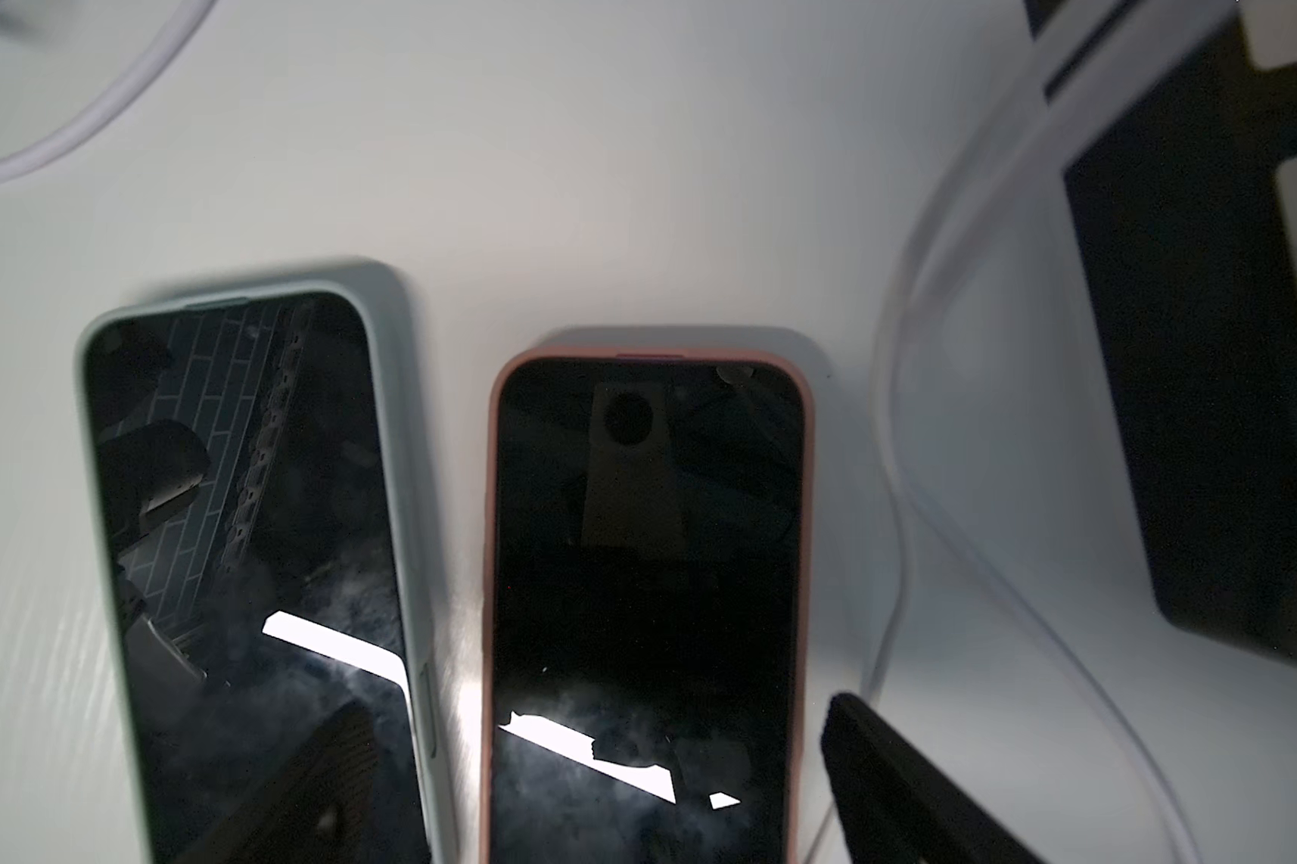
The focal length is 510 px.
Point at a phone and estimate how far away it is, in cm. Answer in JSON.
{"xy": [651, 452], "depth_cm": 11.7}
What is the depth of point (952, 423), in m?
0.126
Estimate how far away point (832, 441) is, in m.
0.127
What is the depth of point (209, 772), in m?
0.125
